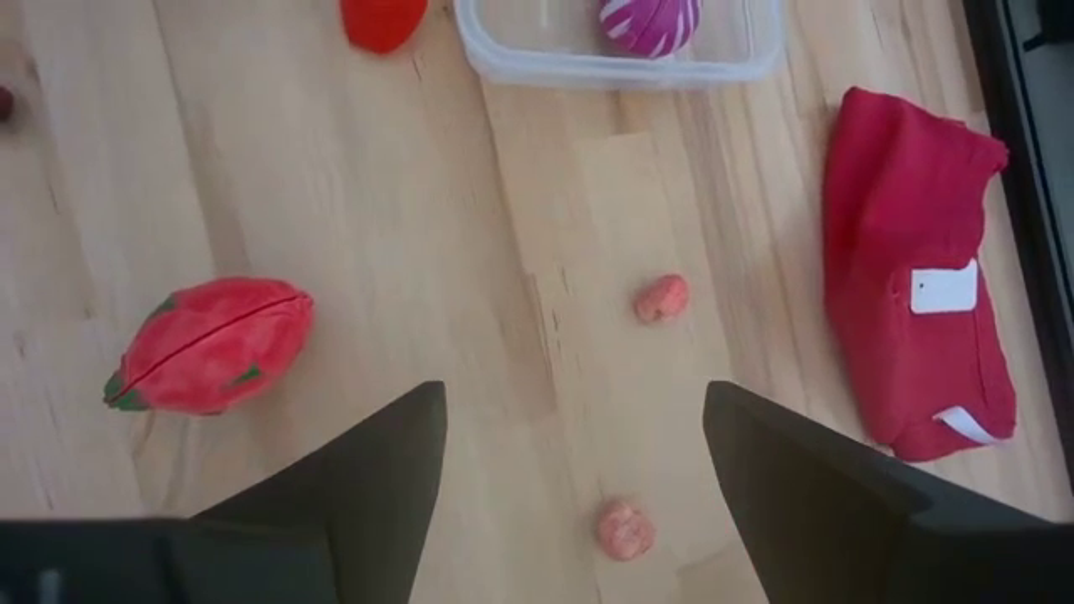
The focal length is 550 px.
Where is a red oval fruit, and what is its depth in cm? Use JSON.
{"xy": [208, 344], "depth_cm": 19.3}
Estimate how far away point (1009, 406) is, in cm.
36.5
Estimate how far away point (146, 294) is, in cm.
22.7
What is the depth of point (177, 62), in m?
0.235
